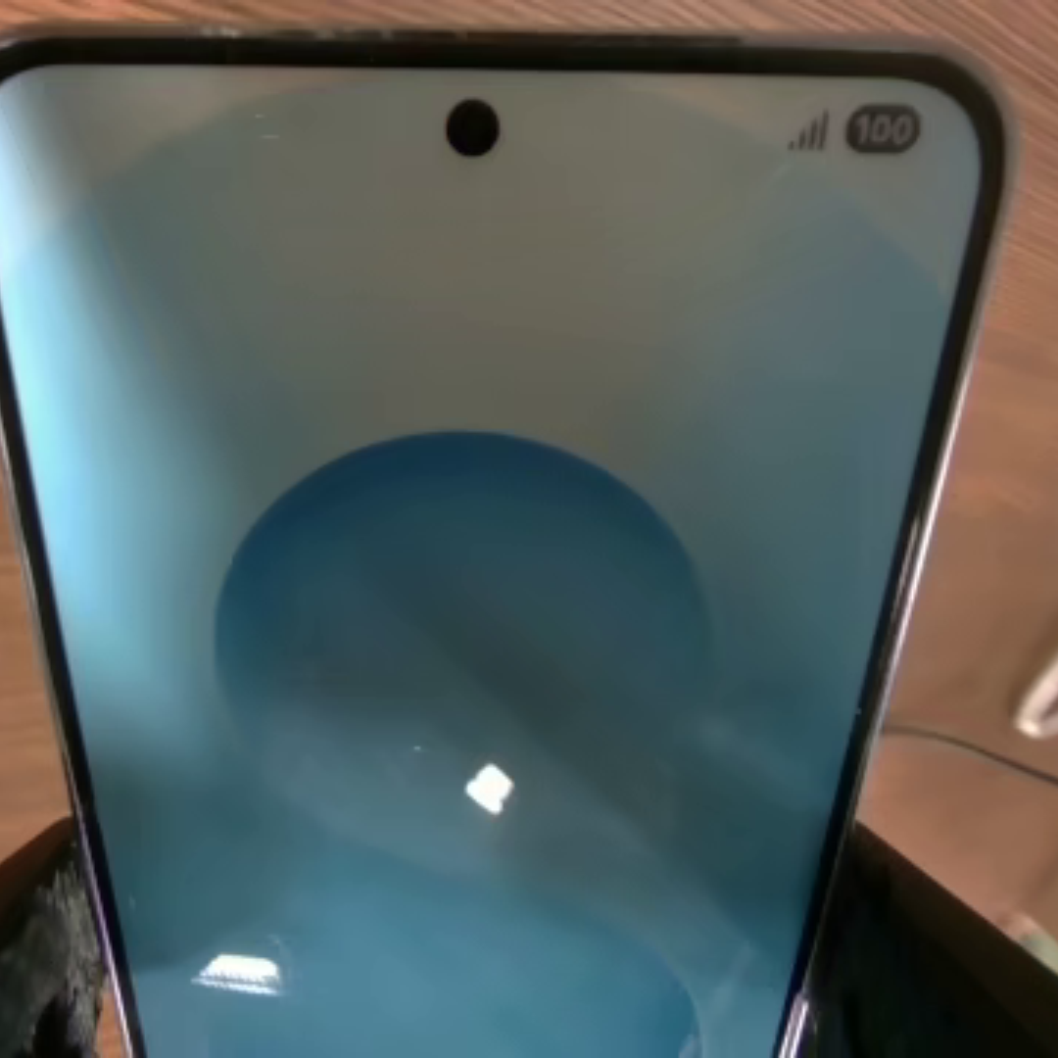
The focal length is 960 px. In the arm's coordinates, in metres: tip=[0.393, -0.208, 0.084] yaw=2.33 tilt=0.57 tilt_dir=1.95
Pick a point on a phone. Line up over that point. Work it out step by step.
Phone: at (477, 312)
Where the gripper would land: (459, 868)
Error right in the picture ~ 0.004 m
Error up in the picture ~ 0.057 m
Picture right, in the arm's axes = (cos(yaw), sin(yaw)) = (cos(2.33), sin(2.33)) = (-0.688, 0.725)
Picture up, in the arm's axes = (-sin(yaw), cos(yaw)) = (-0.725, -0.688)
Move = error right * picture right + error up * picture up = 0.004 * (-0.688, 0.725) + 0.057 * (-0.725, -0.688) = (-0.044, -0.036) m
New position = tip + move = (0.393, -0.208) + (-0.044, -0.036) = (0.349, -0.244) m
Length of the move = sqrt((-0.044)**2 + (-0.036)**2) = 0.057 m
Already lined up (within 0.02 m)? 0.057 >= 0.02, so no
